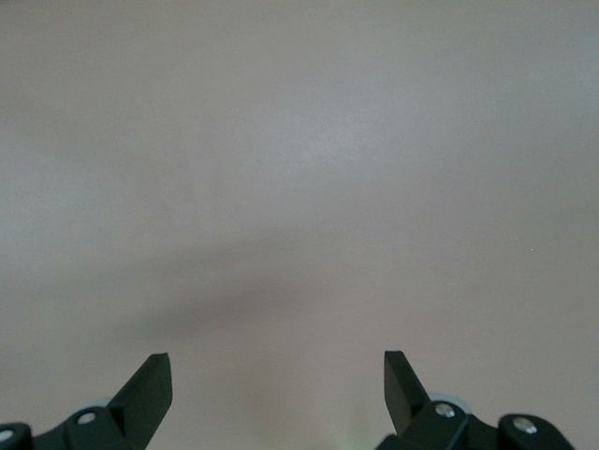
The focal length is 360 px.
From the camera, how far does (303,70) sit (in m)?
0.603

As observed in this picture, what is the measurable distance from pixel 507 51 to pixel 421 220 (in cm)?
32.0

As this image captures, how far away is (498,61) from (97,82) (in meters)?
0.673

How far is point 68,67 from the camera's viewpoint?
1.934 ft

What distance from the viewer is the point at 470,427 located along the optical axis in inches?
3.93

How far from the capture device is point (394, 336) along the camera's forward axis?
2.188 ft

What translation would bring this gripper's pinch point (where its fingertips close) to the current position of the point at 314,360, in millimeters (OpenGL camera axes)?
(33, -187, -504)

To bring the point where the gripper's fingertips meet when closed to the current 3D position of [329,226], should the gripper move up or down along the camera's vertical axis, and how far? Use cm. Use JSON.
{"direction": "up", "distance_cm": 6.0}

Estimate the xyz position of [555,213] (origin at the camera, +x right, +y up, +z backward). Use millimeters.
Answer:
(457, 24, -647)

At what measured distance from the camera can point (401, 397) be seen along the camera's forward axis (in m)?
0.123

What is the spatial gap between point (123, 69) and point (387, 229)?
0.521m

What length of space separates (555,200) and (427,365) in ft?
1.244

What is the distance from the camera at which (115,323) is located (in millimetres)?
647

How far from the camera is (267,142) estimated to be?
2.021 ft

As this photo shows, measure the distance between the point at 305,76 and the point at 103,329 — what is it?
22.41 inches

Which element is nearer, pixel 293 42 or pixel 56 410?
pixel 293 42

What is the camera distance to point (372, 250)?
0.646m

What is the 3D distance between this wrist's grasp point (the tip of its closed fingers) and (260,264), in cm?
48.3

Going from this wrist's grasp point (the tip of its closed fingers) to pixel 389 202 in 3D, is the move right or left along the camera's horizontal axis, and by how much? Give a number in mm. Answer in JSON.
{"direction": "right", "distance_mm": 165}

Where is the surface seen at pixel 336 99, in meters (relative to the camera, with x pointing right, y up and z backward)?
(0.058, 0.213, -0.610)

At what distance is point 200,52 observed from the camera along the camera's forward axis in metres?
0.594

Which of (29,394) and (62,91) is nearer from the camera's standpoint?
(62,91)

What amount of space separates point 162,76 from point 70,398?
23.75 inches

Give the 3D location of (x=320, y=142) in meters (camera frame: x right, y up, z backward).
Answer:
(0.032, 0.142, -0.619)
